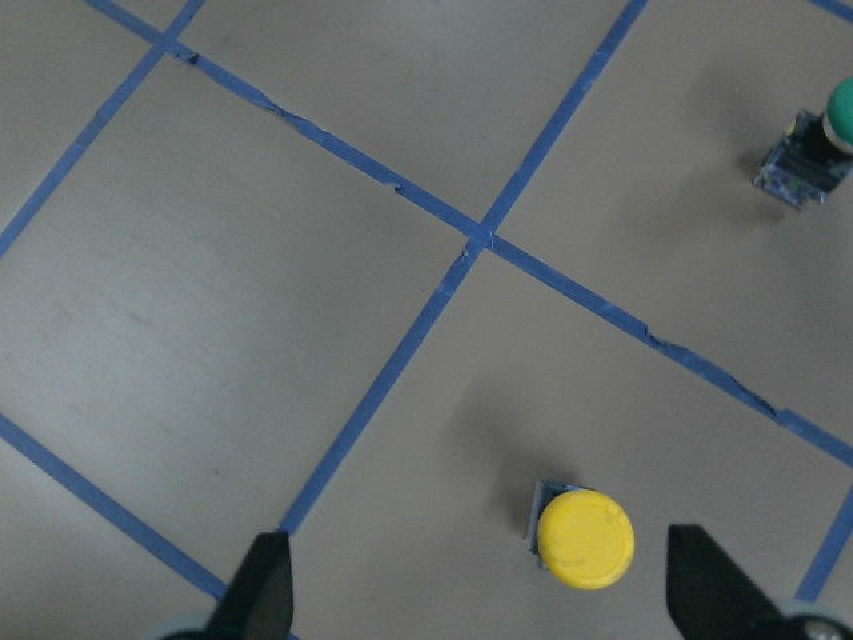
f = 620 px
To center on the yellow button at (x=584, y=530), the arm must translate right.
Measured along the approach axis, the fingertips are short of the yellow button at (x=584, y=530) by 8.9 centimetres.
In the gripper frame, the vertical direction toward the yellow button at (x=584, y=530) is down.
